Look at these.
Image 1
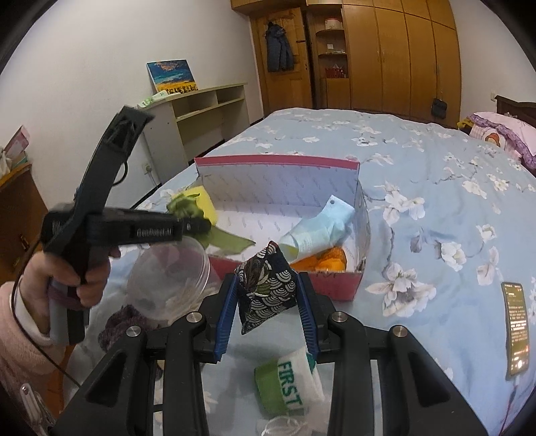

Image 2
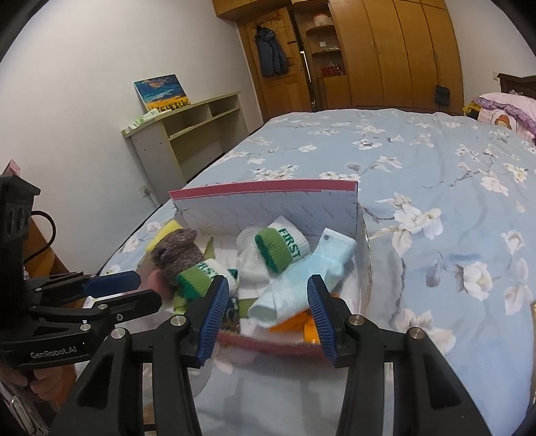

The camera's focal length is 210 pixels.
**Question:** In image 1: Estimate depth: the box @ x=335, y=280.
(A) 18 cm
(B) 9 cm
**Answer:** A

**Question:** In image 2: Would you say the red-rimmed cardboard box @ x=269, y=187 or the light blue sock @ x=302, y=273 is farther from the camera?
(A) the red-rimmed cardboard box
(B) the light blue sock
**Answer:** A

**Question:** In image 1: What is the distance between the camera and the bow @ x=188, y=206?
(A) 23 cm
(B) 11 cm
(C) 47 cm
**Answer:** A

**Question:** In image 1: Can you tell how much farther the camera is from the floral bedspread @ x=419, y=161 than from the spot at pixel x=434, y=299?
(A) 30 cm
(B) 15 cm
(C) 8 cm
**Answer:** A

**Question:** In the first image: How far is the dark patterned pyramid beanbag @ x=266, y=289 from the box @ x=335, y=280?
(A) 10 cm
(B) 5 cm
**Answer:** A

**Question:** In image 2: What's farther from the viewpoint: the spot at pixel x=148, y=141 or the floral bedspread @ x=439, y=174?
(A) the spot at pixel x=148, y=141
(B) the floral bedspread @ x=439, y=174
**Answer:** A

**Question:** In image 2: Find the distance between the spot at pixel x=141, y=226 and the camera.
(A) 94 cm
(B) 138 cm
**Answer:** B

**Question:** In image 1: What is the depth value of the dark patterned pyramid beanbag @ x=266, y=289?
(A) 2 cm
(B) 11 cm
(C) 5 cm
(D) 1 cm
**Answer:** B

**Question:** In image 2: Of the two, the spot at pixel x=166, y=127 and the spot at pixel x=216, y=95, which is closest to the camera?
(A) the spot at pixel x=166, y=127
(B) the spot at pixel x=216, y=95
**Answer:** A

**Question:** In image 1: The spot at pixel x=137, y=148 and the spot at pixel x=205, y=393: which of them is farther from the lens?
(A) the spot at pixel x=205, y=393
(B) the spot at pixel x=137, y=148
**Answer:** B

